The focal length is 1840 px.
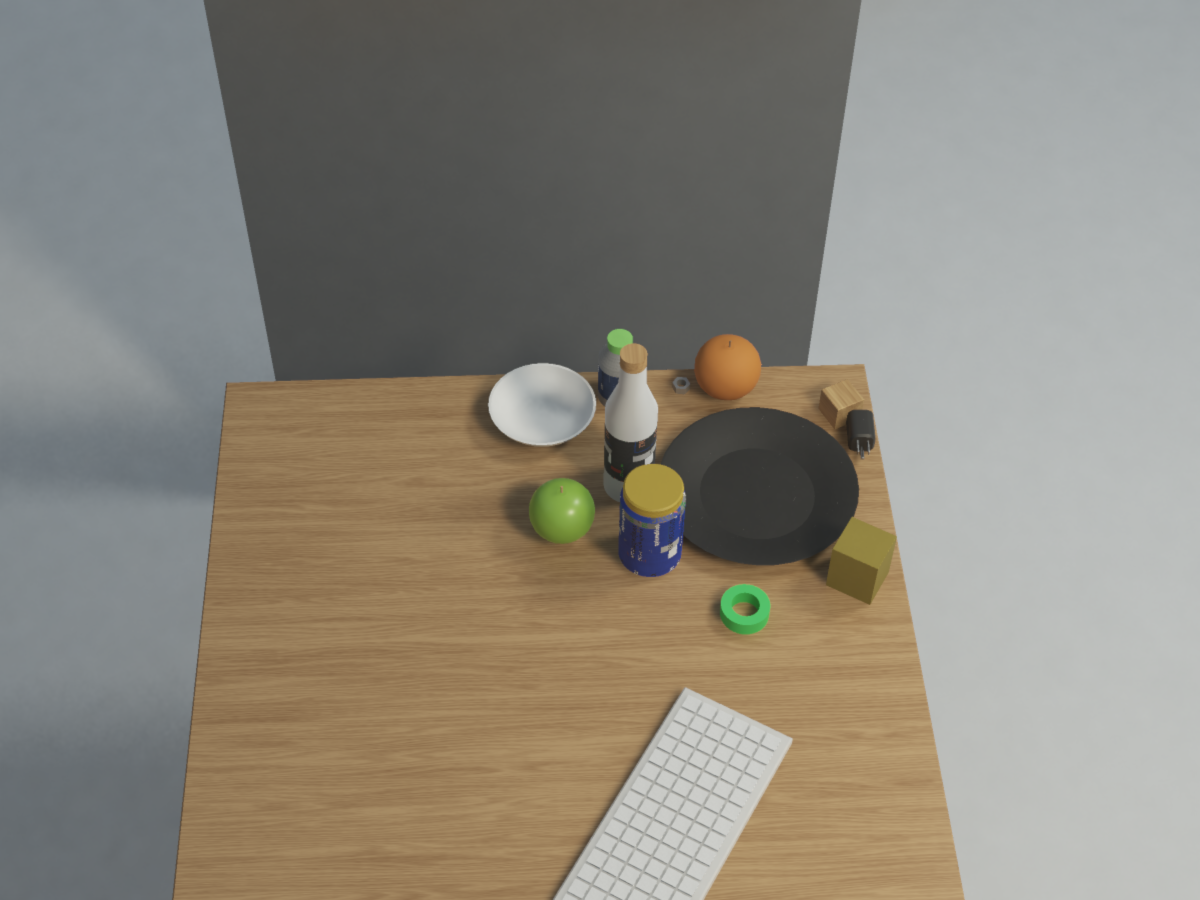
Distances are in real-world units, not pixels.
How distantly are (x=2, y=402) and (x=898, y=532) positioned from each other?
1.561m

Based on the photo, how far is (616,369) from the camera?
2.206 m

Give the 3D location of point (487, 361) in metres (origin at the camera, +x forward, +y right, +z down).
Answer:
(2.808, -0.172, -0.135)

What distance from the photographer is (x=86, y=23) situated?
12.682ft

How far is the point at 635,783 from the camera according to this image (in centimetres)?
191.9

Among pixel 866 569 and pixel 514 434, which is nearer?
pixel 866 569

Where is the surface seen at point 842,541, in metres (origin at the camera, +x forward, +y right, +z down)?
(2.053, 0.271, 0.102)

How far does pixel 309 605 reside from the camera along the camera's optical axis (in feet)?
6.809

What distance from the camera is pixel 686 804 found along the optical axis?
1904 millimetres

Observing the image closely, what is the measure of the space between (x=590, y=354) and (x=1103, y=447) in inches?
37.99

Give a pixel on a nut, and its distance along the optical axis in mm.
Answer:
(681, 382), 2287 mm

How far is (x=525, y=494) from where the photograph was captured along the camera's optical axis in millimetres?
2179

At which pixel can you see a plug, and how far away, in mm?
(860,431), 2204 mm

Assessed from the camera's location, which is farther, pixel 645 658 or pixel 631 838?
pixel 645 658

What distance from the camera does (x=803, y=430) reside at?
87.53 inches

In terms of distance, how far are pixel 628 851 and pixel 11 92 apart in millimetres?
2493

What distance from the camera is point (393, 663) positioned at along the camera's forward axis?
2.028 m

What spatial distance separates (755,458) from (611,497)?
0.601ft
